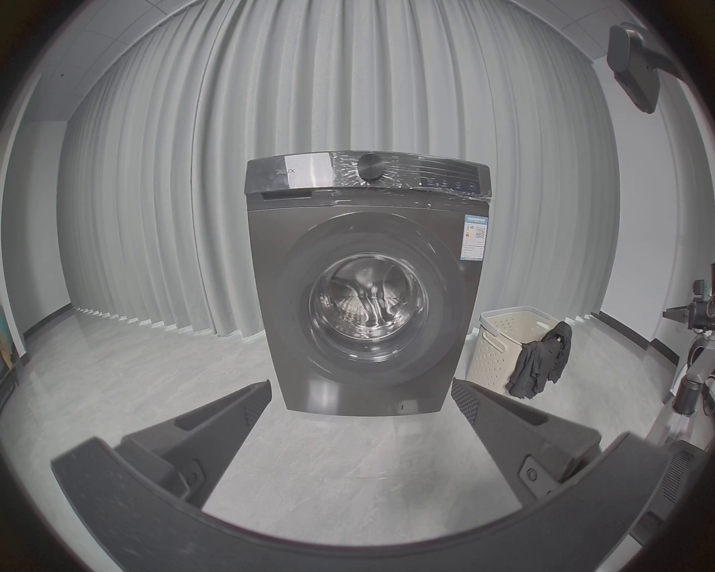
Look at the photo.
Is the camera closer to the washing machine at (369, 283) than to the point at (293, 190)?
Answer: No
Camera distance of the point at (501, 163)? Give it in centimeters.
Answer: 82.7 centimeters
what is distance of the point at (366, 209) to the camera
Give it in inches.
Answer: 15.8 inches
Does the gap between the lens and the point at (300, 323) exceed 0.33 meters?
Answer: Yes
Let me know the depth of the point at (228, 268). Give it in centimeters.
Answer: 95.8 centimeters
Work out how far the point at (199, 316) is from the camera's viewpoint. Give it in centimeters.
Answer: 105.8 centimeters
